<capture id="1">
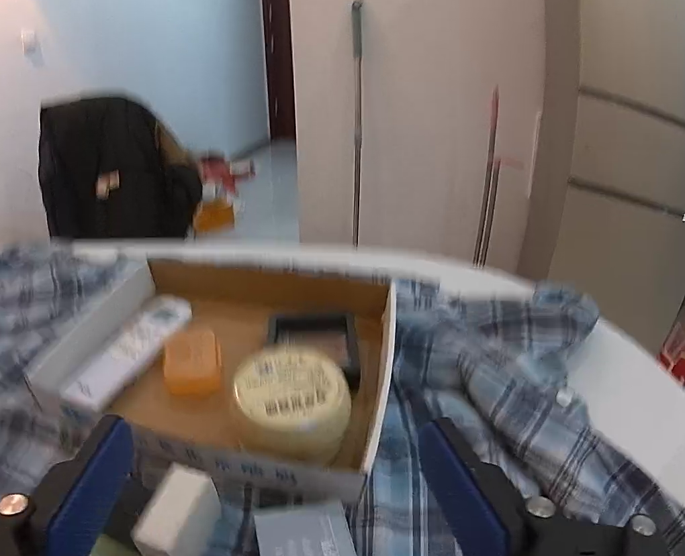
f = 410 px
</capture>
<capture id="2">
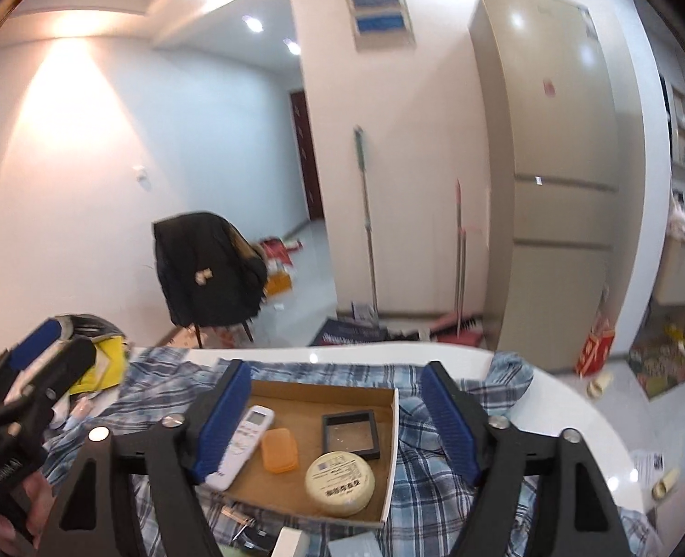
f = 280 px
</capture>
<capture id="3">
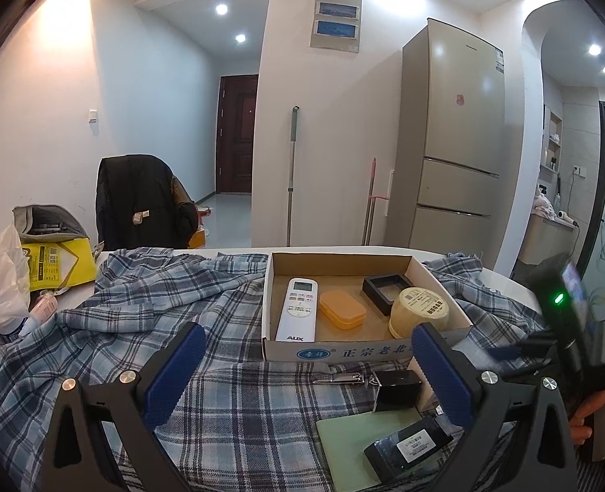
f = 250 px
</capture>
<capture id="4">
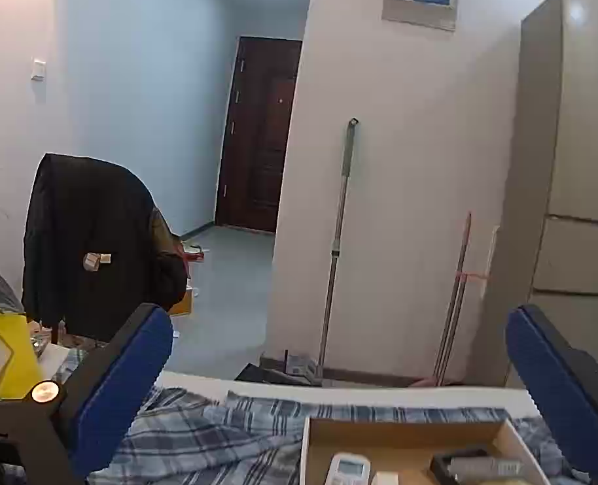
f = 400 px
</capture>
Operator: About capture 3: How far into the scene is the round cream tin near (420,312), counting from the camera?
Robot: The camera is 0.24m from the round cream tin near (420,312).
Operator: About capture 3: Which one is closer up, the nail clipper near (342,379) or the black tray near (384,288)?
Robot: The nail clipper is in front.
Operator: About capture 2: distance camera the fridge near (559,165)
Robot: I'd say 0.75m.
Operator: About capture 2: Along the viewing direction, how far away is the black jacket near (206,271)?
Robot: Roughly 1.38m from the viewpoint.
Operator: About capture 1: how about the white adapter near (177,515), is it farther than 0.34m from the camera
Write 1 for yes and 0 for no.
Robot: 0
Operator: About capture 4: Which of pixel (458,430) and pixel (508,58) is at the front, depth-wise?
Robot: Pixel (458,430), by the look of it.
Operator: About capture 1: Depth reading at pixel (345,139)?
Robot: That's 1.55m.
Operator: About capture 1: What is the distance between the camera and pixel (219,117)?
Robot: Its depth is about 3.29m.
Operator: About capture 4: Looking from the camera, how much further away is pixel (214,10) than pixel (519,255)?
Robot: 2.05m.
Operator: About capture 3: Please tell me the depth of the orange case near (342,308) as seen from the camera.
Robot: 0.29m, roughly.
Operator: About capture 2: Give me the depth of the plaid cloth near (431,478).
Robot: Estimated at 0.25m.
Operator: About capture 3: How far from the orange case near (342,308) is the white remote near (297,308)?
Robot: About 0.05m, straight-line.
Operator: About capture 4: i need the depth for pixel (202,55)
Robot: About 3.35m.
